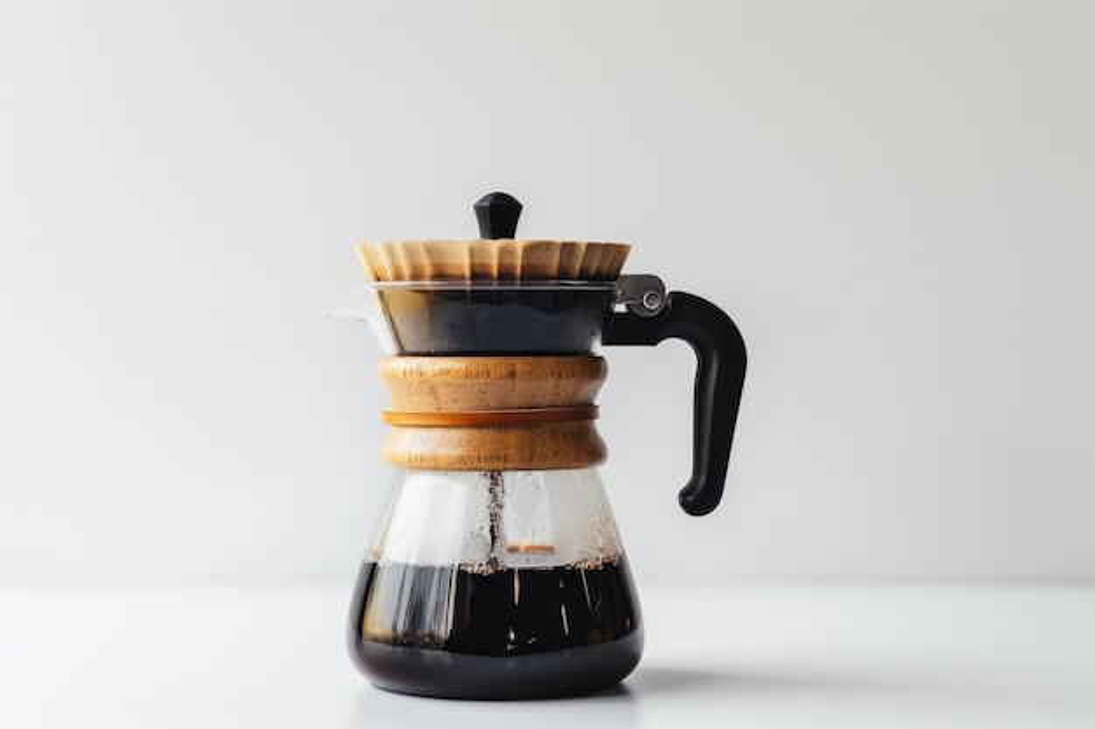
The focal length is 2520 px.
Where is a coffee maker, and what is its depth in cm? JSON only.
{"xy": [513, 458], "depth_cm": 107.9}
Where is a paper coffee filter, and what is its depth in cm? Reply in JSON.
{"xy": [494, 261], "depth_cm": 106.6}
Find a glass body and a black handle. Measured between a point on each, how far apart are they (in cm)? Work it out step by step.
Glass body: pixel (494, 588), depth ≈ 105.5 cm
Black handle: pixel (709, 383), depth ≈ 112.5 cm
Offset across the image ≈ 12.7 cm
Depth offset = 112.5 - 105.5 = 7.0 cm
Straight-line distance = sqrt(offset across the image^2 + depth offset^2) = sqrt(12.7^2 + 7.0^2) = 14.5 cm
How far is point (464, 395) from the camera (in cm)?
108.1
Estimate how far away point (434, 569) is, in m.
1.064
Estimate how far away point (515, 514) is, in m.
1.073
